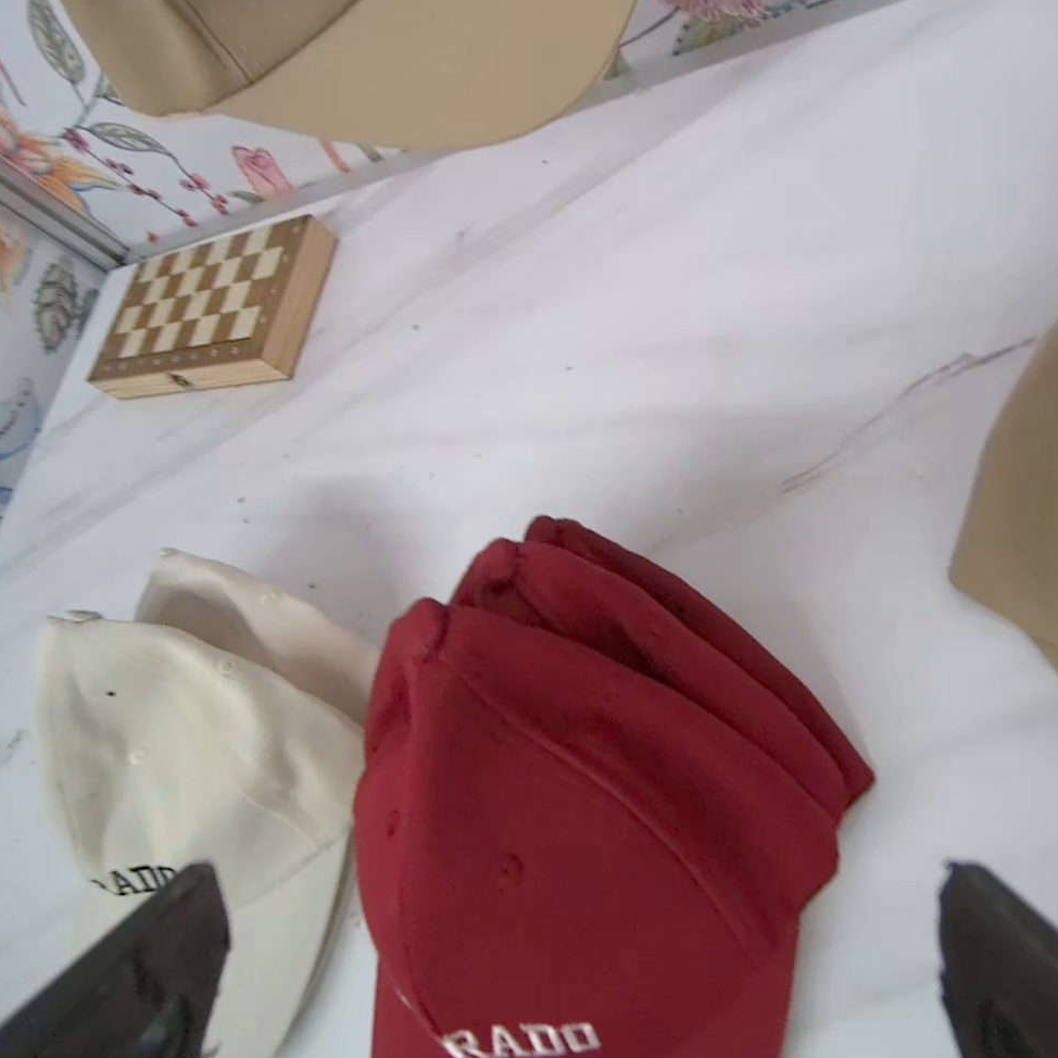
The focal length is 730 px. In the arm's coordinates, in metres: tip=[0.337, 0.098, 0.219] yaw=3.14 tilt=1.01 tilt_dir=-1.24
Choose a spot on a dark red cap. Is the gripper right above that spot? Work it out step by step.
Dark red cap: at (592, 842)
Spot straight below the gripper: (850, 904)
Gap right in the image ≈ -0.050 m
Gap up in the image ≈ 0.014 m
Image right, in the arm's axes = (cos(yaw), sin(yaw)) = (cos(3.14), sin(3.14)) = (-1.000, 0.002)
Image up, in the arm's axes = (-sin(yaw), cos(yaw)) = (-0.002, -1.000)
Move = gap right × image right + gap up × image up = -0.050 × (-1.000, 0.002) + 0.014 × (-0.002, -1.000) = (0.050, -0.014) m
Target = tip + move = (0.337, 0.098) + (0.050, -0.014) = (0.387, 0.084) m
Distance to move = √(0.050² + (-0.014)²) = 0.052 m
Lined up (within 0.02 m)? 0.052 ≥ 0.02, so no
